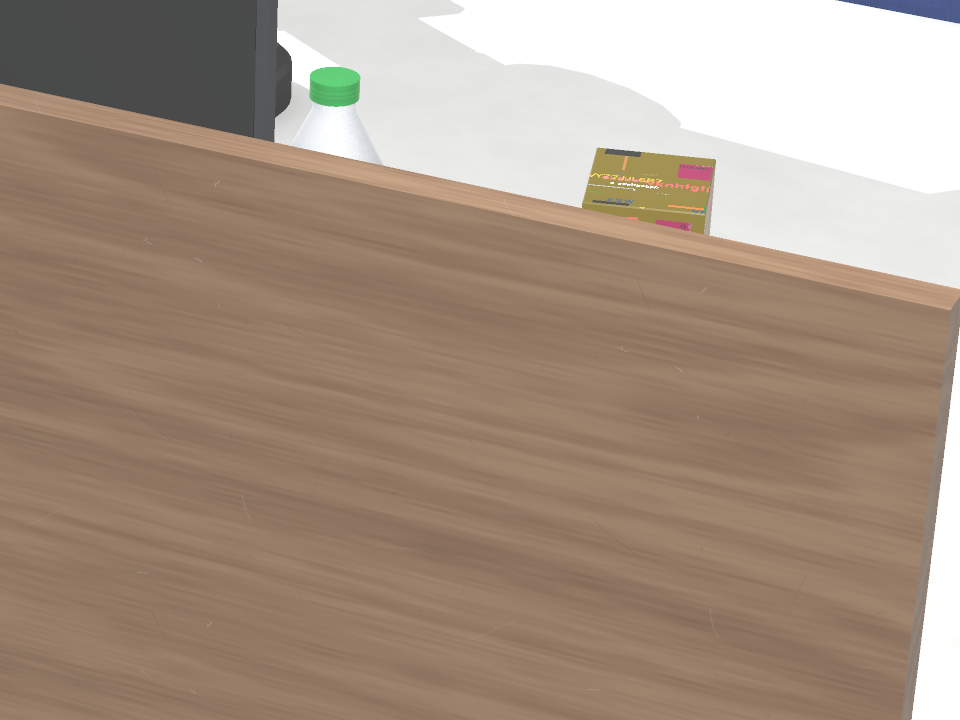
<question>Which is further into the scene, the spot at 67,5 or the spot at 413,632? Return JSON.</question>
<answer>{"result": "spot at 67,5"}</answer>
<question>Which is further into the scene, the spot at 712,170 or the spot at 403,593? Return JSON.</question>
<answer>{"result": "spot at 712,170"}</answer>
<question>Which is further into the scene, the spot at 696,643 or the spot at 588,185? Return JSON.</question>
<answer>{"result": "spot at 588,185"}</answer>
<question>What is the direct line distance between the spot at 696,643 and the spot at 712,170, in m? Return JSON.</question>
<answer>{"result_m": 0.57}</answer>
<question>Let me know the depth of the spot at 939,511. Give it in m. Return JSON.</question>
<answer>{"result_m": 2.11}</answer>
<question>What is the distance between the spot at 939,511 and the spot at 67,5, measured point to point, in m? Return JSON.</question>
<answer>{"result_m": 0.59}</answer>
